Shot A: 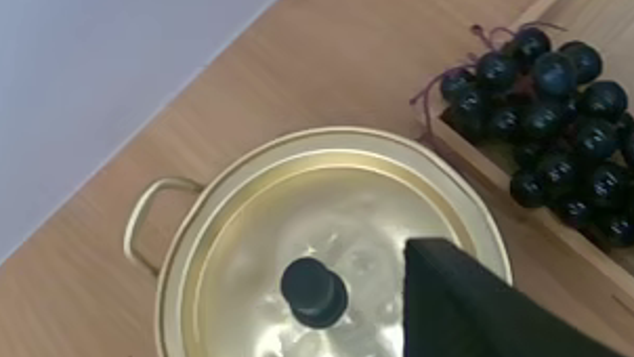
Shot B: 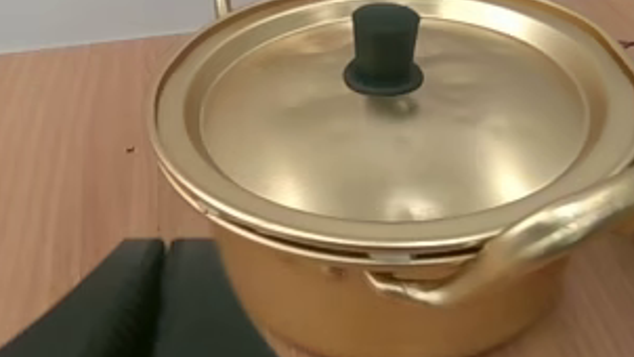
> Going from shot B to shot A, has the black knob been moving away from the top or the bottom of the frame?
the top
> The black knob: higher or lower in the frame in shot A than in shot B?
lower
